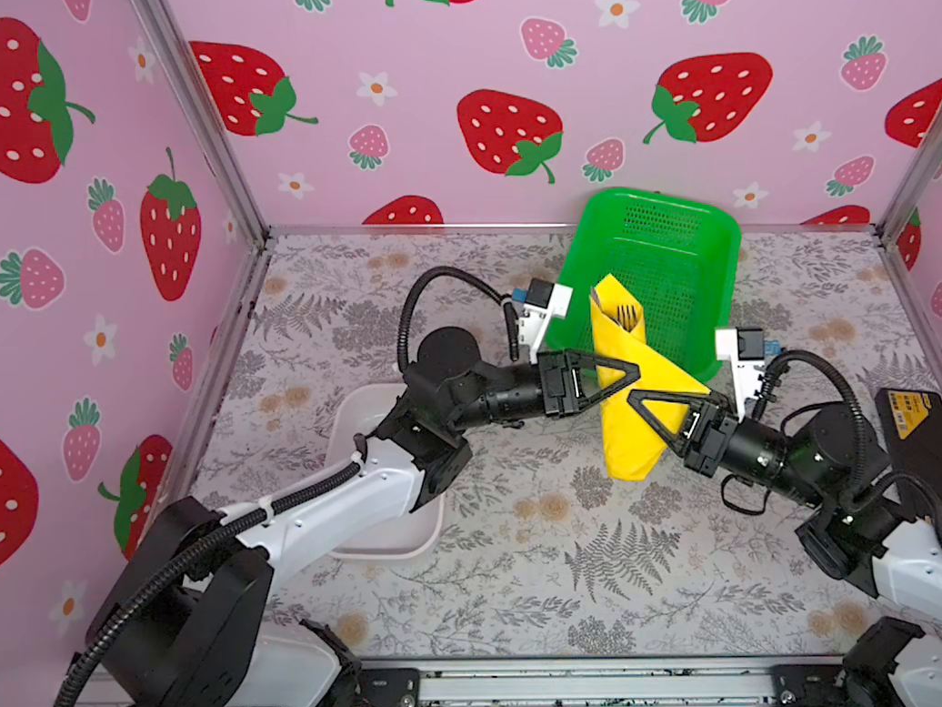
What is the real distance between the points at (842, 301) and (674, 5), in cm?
56.8
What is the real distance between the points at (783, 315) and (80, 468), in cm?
102.9
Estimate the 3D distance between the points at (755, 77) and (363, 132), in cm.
64.8
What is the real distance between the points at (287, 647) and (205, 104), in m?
0.832
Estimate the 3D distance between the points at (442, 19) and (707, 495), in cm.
77.6
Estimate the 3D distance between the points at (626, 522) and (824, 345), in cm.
45.5
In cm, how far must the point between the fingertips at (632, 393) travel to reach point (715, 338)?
10.2
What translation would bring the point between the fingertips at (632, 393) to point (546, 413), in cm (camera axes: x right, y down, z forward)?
-8.9, 1.1, -5.1
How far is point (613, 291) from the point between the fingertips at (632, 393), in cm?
11.0
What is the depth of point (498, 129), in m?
1.121
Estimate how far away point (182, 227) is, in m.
1.038
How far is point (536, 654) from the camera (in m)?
0.795
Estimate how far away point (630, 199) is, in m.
1.177
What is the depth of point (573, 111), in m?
1.095
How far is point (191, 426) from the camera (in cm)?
103.9
